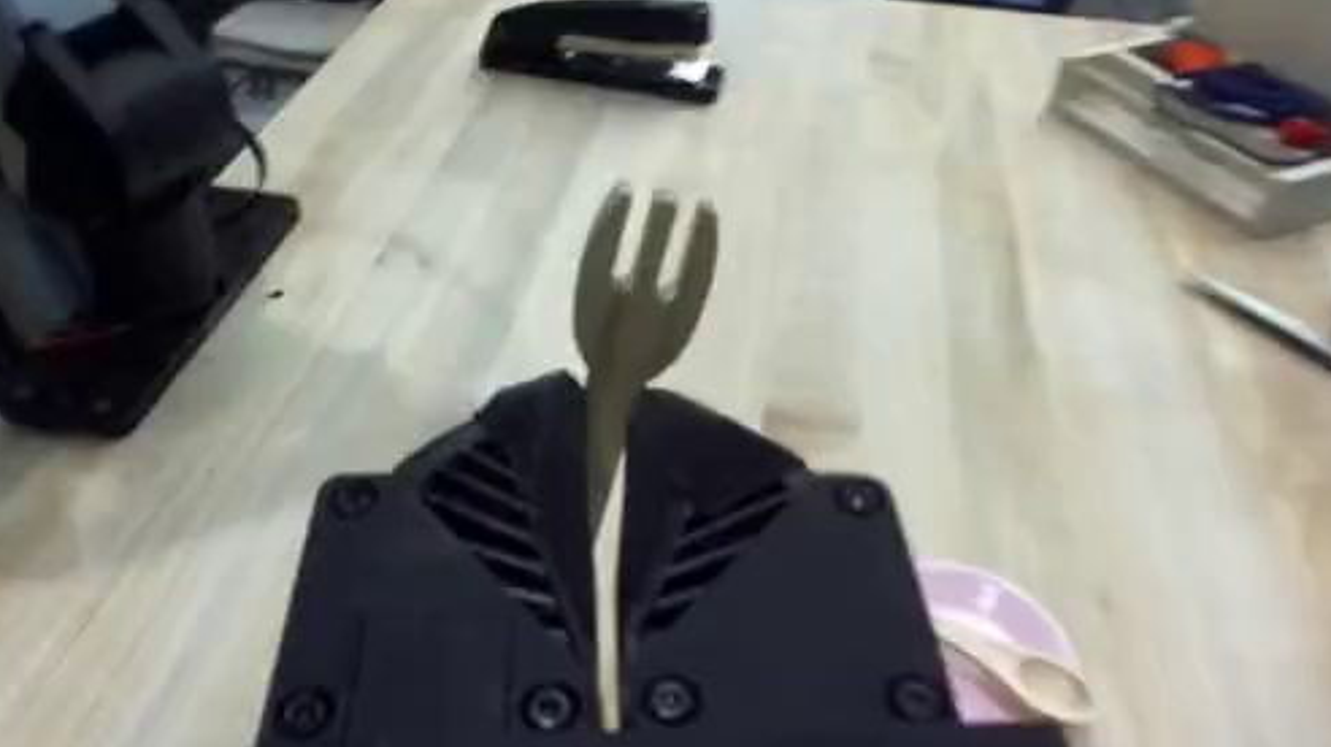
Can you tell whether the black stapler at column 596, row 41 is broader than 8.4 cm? no
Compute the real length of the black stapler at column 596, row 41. Probably 15.1 cm.
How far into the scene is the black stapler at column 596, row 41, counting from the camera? I'd say 70.3 cm.
